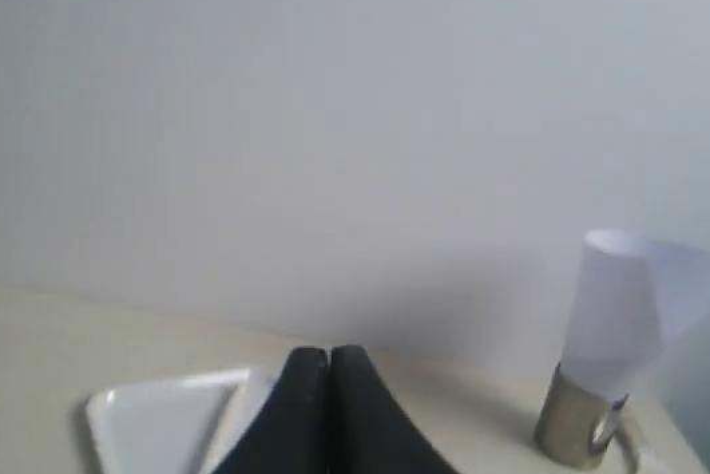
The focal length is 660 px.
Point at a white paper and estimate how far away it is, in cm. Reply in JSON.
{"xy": [643, 288], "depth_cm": 54.4}
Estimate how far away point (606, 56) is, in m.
0.630
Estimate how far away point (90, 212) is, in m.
0.742
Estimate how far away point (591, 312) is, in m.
0.589
